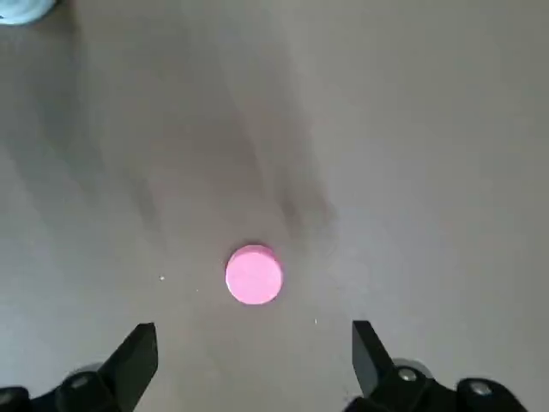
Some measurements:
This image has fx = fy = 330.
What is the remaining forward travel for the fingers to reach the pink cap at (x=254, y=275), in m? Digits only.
0.069

